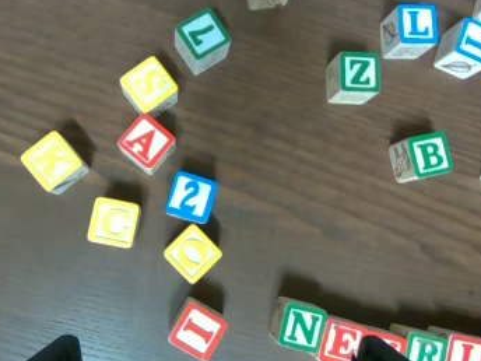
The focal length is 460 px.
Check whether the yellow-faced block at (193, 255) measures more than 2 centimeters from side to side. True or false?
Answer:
true
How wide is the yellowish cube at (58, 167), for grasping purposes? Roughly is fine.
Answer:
3 centimeters
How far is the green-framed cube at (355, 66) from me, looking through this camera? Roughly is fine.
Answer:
33 centimeters
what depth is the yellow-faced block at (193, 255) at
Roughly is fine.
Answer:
31 centimeters
